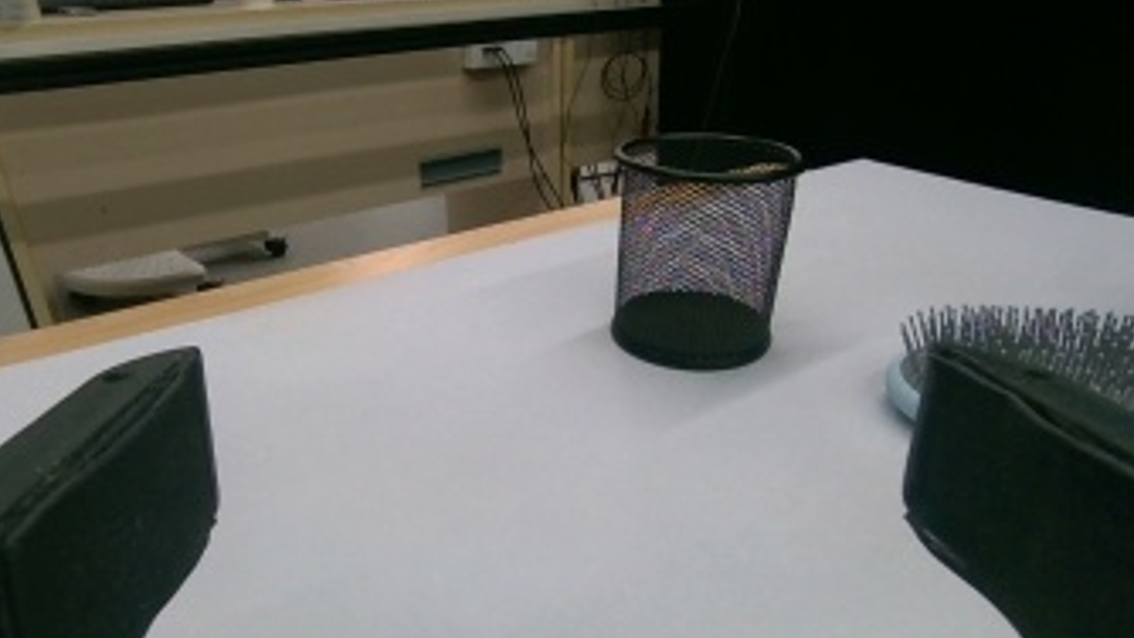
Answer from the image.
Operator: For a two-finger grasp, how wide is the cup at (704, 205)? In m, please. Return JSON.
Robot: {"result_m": 0.076}
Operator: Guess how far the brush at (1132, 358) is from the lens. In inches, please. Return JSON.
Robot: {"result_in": 12.0}
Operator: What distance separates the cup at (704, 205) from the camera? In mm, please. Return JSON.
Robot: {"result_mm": 327}
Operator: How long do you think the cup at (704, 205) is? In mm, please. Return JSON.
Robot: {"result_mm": 126}
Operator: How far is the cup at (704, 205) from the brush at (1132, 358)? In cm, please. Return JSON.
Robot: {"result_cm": 18.6}
